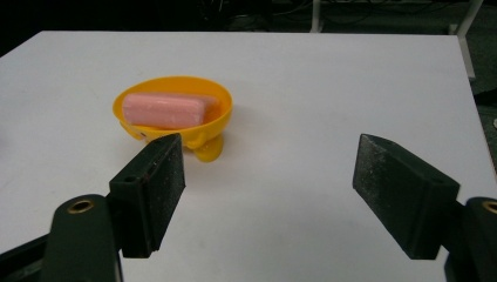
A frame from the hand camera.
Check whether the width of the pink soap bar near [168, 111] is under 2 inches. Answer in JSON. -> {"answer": true}
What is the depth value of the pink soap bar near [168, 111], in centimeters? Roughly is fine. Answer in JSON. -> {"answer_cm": 22}
